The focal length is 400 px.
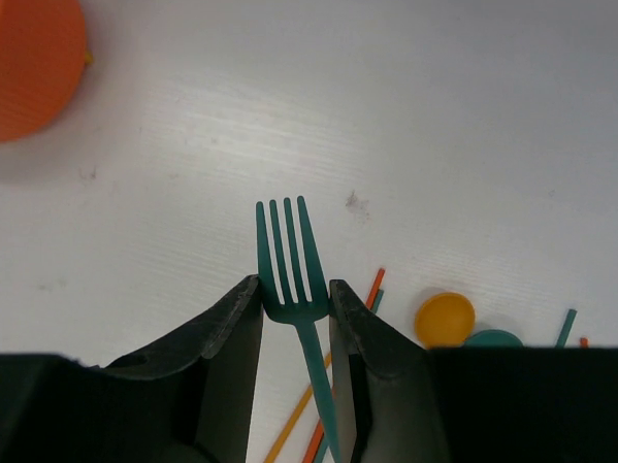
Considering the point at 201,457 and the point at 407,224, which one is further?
the point at 407,224

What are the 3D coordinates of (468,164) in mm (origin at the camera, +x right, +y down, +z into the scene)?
(114, -48, 287)

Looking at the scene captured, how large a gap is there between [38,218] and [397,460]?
1.081 ft

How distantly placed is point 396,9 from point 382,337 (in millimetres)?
276

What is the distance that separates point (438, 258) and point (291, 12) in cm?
20.6

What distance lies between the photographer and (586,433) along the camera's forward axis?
29 millimetres

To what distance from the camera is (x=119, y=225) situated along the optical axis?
29.3 centimetres

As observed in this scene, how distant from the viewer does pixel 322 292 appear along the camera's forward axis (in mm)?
162

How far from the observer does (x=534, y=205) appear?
285 mm

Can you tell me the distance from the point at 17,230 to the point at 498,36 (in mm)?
377

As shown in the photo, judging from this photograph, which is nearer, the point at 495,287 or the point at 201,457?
the point at 201,457

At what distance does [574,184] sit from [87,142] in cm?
35.3

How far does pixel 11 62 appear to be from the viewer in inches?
8.68

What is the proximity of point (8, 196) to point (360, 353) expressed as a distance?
321 mm

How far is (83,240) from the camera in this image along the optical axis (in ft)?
0.96

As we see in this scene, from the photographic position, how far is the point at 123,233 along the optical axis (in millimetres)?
293

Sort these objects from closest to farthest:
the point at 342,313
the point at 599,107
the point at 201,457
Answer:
the point at 201,457, the point at 342,313, the point at 599,107

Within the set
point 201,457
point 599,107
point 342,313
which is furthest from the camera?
point 599,107

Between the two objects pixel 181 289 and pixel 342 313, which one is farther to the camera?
pixel 181 289

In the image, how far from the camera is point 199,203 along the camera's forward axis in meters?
0.29

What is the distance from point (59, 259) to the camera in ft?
0.96

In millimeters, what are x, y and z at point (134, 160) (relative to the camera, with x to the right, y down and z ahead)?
(-126, -52, 293)

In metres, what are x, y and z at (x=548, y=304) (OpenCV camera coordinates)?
(0.171, 0.052, 0.284)
